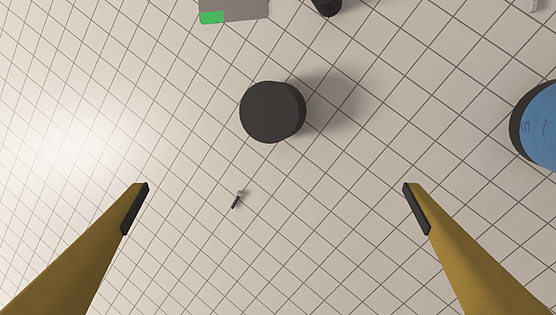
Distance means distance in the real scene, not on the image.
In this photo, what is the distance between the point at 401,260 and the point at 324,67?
149 millimetres

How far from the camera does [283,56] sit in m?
0.22

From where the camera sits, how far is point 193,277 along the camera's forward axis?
282 millimetres

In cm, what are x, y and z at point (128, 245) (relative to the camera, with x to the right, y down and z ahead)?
(-14.3, 8.4, 29.7)

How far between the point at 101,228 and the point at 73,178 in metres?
0.24

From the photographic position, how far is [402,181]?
0.701ft

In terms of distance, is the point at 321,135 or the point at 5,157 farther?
the point at 5,157

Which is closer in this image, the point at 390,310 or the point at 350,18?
the point at 350,18

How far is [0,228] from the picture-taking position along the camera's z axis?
1.135ft

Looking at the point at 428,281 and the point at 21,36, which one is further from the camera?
the point at 21,36

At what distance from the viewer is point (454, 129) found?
0.20 m

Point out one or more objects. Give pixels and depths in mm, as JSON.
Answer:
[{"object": "cap", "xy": [272, 111], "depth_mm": 203}, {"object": "bolt", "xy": [239, 195], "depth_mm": 246}]

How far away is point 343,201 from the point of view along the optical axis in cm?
22.8

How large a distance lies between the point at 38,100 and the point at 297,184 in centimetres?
26.0

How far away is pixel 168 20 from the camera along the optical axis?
0.788 ft

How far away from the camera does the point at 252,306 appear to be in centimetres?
26.9

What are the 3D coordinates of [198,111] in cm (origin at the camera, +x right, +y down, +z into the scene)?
(-6.3, -3.7, 24.8)

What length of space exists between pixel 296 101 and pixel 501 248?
16.6 centimetres
